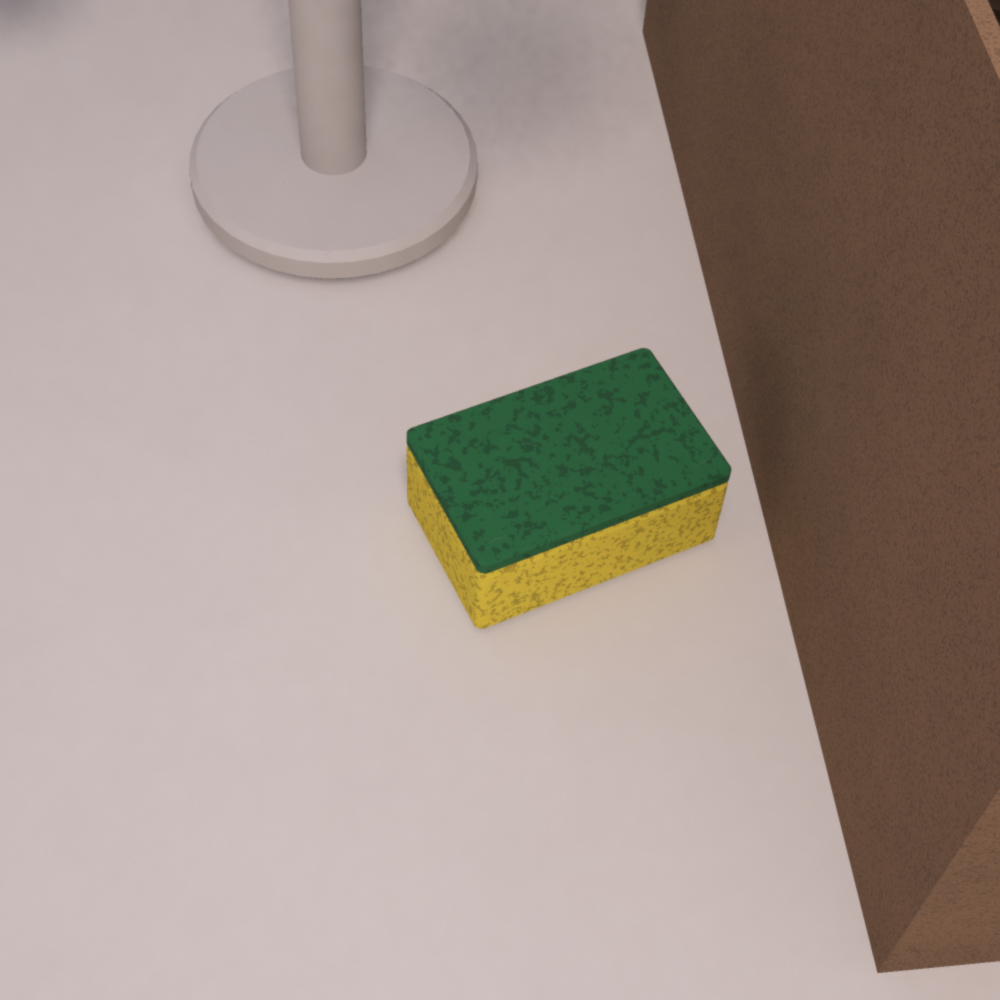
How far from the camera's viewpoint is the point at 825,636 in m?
0.468

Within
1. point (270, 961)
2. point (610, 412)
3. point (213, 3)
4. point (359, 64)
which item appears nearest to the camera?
point (270, 961)

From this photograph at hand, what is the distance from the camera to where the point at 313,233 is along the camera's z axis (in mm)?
577

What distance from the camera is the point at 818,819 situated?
0.467m

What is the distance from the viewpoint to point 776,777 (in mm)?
474

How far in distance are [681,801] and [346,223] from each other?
0.243 metres

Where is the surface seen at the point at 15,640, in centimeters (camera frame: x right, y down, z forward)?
(-14.7, 4.3, 49.1)

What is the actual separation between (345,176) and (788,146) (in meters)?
0.188

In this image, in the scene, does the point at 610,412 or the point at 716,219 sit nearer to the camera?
the point at 610,412

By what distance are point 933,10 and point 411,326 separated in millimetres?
255

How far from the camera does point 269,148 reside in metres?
0.601

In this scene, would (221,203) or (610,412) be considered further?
(221,203)

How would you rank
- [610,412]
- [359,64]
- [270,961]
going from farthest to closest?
1. [359,64]
2. [610,412]
3. [270,961]

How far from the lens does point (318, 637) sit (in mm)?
496

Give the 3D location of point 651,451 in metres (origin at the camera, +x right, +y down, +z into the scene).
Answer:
(0.046, -0.015, 0.495)

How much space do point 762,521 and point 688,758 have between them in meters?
0.091

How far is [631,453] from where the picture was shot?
19.44 inches

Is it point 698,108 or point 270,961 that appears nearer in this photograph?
point 270,961

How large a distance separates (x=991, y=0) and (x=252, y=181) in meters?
0.267

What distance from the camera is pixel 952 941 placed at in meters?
0.426

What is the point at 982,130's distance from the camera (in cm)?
33.3

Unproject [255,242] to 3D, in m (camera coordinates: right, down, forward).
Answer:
(-0.087, -0.092, 0.575)

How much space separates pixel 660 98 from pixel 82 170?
22.8 cm
